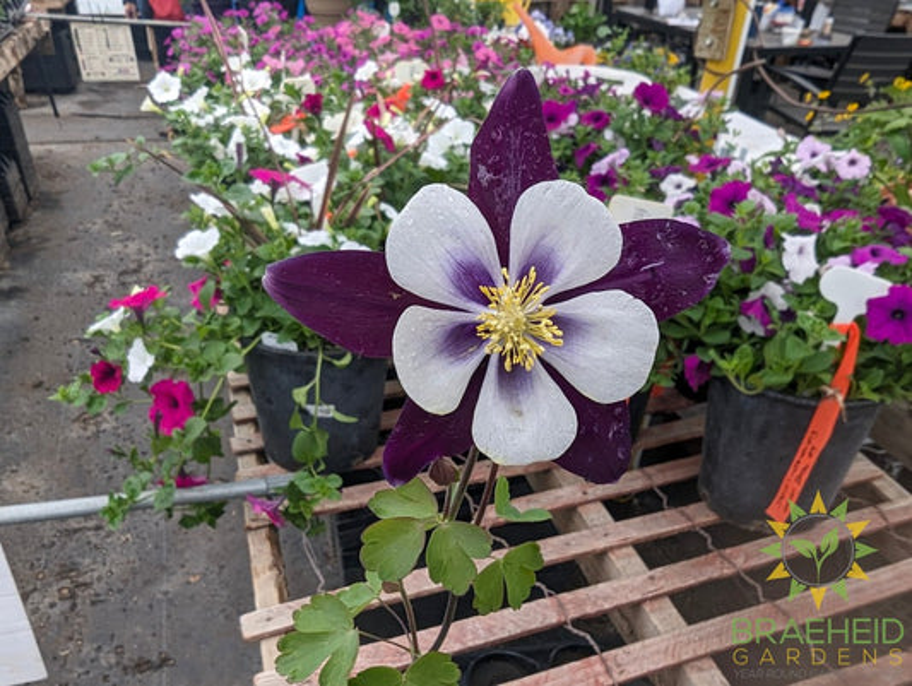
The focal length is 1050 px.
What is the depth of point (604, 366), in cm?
19.9
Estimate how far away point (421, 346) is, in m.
0.197
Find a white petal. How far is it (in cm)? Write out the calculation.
Location: (444, 248)
Edges: (413, 197), (479, 310)
Apparent size = √((479 − 413)² + (310 − 197)²) = 131 px
Physical size ≈ 2.5 cm
Distance from the camera = focal length × physical size ÷ apparent size = 1050 × 2.5 ÷ 131 = 20.0 cm
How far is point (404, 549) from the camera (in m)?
0.218
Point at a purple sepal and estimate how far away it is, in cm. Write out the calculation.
Location: (510, 154)
Edges: (502, 262), (526, 70)
Apparent size = √((526 − 502)² + (262 − 70)²) = 193 px
Physical size ≈ 3.8 cm
Distance from the camera = focal length × physical size ÷ apparent size = 1050 × 3.8 ÷ 193 = 20.7 cm
